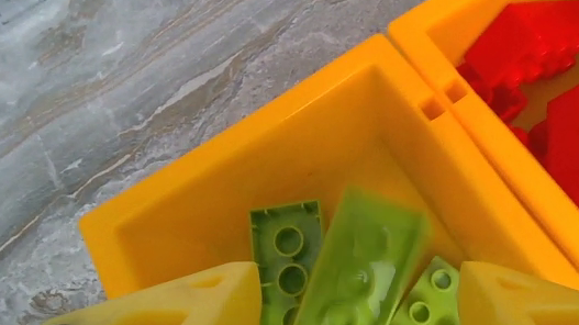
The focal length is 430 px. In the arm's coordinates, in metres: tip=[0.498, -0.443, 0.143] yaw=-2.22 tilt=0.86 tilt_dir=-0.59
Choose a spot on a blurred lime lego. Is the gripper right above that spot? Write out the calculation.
Blurred lime lego: pixel (353, 283)
Where the gripper would land: (373, 297)
Gap right in the picture: about -0.008 m
Gap up in the picture: about 0.005 m
Picture right, in the arm's axes = (cos(yaw), sin(yaw)) = (cos(-2.22), sin(-2.22)) = (-0.605, -0.797)
Picture up, in the arm's axes = (-sin(yaw), cos(yaw)) = (0.797, -0.605)
Move = gap right * picture right + gap up * picture up = -0.008 * (-0.605, -0.797) + 0.005 * (0.797, -0.605) = (0.009, 0.003) m
Goal = tip + move = (0.498, -0.443) + (0.009, 0.003) = (0.507, -0.440) m
Distance to move = sqrt(0.009^2 + 0.003^2) = 0.009 m
Lined up (within 0.02 m)? 0.009 < 0.02, so yes
